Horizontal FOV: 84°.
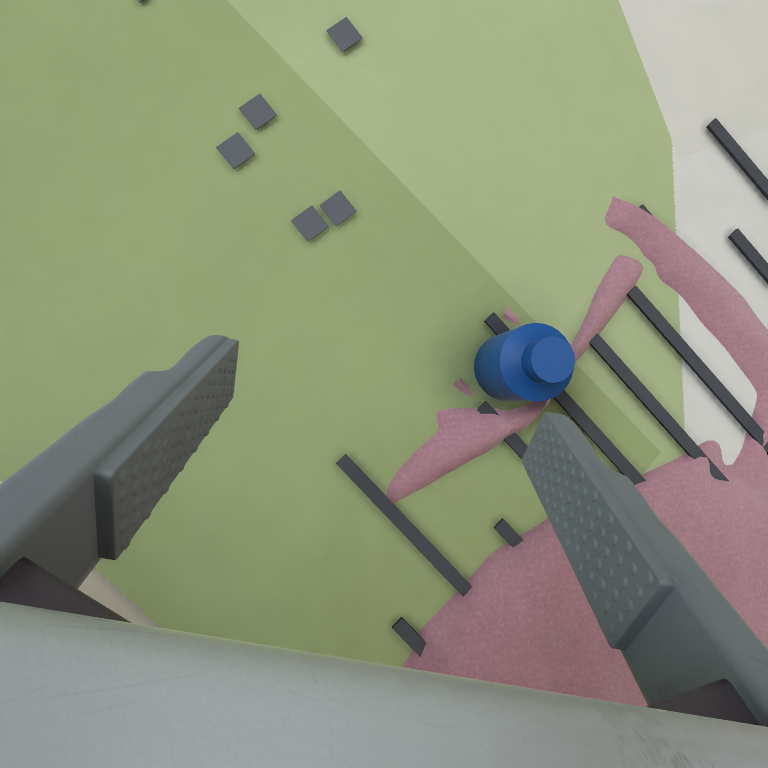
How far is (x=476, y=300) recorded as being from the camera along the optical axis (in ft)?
0.865

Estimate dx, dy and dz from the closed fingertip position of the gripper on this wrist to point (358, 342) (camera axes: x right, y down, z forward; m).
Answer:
(-0.017, -0.032, 0.108)

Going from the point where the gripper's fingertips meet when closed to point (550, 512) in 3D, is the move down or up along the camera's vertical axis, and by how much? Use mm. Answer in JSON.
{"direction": "down", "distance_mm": 32}

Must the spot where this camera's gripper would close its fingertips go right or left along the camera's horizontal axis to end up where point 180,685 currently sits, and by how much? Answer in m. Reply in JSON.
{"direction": "left", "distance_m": 0.020}

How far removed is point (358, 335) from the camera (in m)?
0.254

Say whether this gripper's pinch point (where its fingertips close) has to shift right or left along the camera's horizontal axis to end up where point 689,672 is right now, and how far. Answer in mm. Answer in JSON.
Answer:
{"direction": "right", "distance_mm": 54}

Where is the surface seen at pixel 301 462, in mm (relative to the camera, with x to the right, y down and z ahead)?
(-48, 46, 247)

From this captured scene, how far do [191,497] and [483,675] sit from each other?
194mm

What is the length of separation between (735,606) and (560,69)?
0.359 m

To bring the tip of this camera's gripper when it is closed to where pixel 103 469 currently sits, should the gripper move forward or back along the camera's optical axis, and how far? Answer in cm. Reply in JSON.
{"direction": "back", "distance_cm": 7.2}

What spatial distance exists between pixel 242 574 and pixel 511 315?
0.222 m

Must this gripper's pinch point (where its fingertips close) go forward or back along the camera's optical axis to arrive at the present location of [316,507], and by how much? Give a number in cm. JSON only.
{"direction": "forward", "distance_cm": 10.1}

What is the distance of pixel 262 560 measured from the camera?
0.794 feet

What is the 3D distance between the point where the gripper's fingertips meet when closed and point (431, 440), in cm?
11.6

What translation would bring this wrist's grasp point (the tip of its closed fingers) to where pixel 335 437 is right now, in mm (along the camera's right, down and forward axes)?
(-31, 24, 104)

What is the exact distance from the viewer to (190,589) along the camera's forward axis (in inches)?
9.32

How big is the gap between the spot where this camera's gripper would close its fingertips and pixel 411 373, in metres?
0.113

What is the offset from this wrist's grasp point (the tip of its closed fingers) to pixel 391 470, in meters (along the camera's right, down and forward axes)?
(0.003, 0.044, 0.107)

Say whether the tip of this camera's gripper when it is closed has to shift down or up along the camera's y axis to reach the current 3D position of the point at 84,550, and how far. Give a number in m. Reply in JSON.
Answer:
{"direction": "down", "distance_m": 0.023}

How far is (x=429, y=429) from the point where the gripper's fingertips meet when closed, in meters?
0.115
